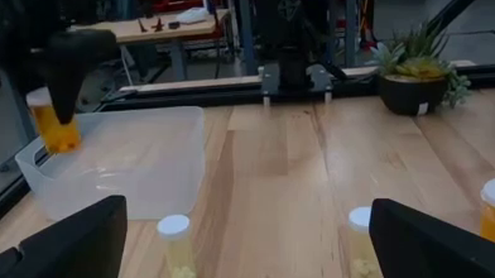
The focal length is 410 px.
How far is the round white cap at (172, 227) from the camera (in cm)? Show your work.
True size ≈ 2.5 cm
Edges: (157, 227), (188, 227)
Apparent size = 188 - 157 = 31 px
Distance = focal length × true size / apparent size = 410 × 2.5 / 31 = 33.1 cm
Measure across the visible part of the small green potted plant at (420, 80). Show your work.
True size ≈ 13.1 cm
Edges: (395, 34), (435, 108)
Apparent size = √((435 - 395)² + (108 - 34)²) = 84 px
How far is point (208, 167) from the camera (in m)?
0.54
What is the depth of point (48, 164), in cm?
46.9
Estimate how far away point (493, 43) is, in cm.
329.9
